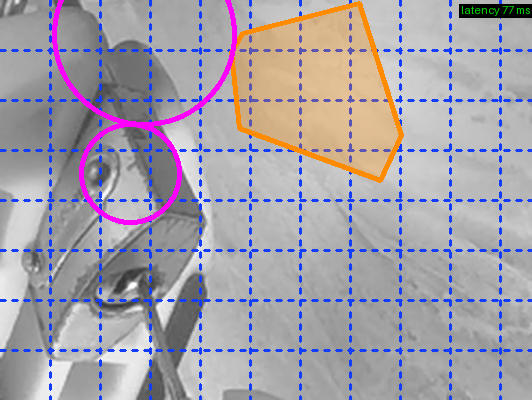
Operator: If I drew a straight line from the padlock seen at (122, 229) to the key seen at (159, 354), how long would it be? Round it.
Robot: 2 centimetres
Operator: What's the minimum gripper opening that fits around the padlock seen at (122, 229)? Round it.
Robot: 2 centimetres
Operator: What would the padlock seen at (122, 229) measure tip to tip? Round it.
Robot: 3 centimetres
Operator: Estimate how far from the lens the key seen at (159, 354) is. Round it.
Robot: 11 centimetres
